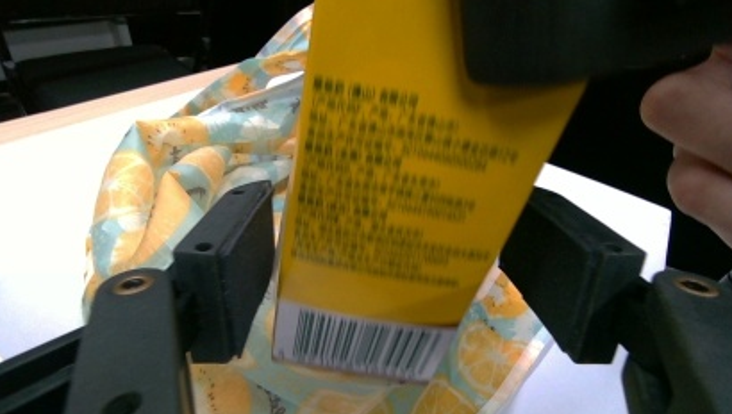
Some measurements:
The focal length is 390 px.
For this photo, is the bag at (165, 182) or the spot at pixel (636, 311) closer to the camera?
1) the spot at pixel (636, 311)
2) the bag at (165, 182)
1
Depth reading at the spot at pixel (13, 268)?
1) 0.146 m
2) 0.239 m
2
does the spot at pixel (509, 329) sit further than 0.1 m away from the lens
1) No
2) Yes
2
Range to the spot at pixel (720, 141)?
1) 0.095 m
2) 0.305 m
3) 0.170 m
4) 0.547 m
1
What's the difference between how far the spot at pixel (63, 309) is and how far the spot at pixel (293, 320) is from the camera?
1) 0.145 m
2) 0.075 m
3) 0.279 m
4) 0.039 m
1
Compute the depth of the spot at pixel (83, 86) in camera coordinates.
1) 1.612 m
2) 0.935 m
2
